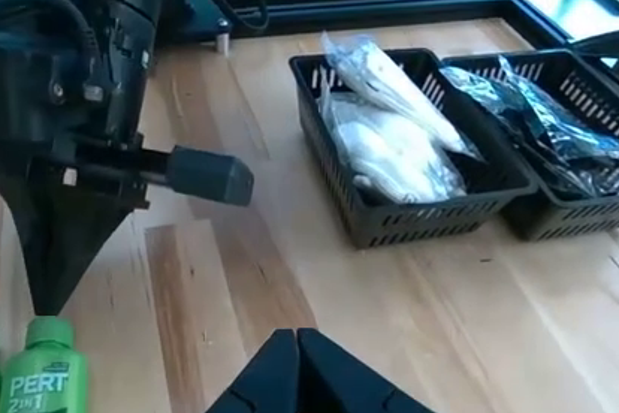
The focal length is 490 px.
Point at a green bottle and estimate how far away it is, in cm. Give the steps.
Position in the image: (42, 412)
Edge pixels: (5, 382), (86, 387)
Span in the image = √((86 − 5)² + (387 − 382)²) = 81 px
Real span ≈ 3.6 cm
Distance from the camera = focal length × real span ÷ span in the image = 490 × 3.6 ÷ 81 = 21.8 cm
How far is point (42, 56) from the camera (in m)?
0.164
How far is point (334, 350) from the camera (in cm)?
9.1
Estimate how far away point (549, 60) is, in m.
0.375
